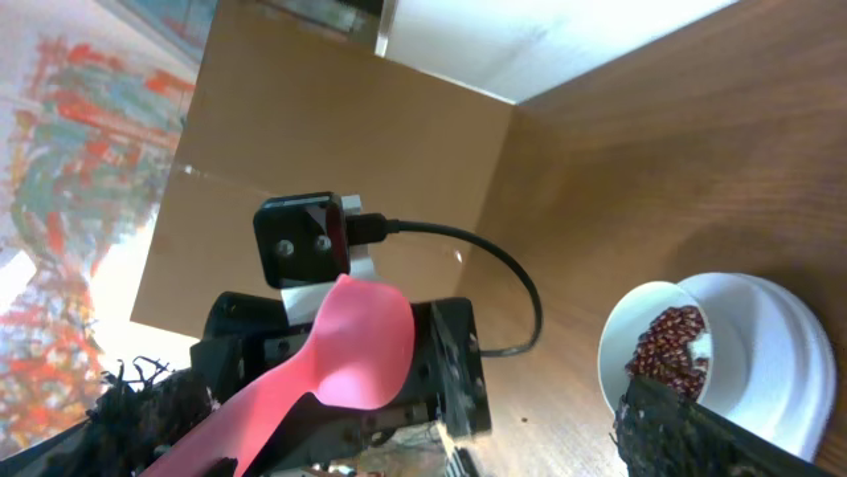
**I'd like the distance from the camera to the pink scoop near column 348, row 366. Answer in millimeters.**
137 millimeters.

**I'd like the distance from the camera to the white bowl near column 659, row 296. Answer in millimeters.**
369 millimeters.

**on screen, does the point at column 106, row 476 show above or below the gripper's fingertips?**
Below.

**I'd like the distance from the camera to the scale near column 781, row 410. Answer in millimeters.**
282 millimeters.

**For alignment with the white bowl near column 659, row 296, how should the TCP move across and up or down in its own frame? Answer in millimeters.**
206 millimeters right, 128 millimeters down.

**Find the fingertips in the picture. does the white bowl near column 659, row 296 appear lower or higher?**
Higher.

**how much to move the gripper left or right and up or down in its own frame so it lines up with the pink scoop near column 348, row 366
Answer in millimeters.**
23 millimeters left, 23 millimeters down.

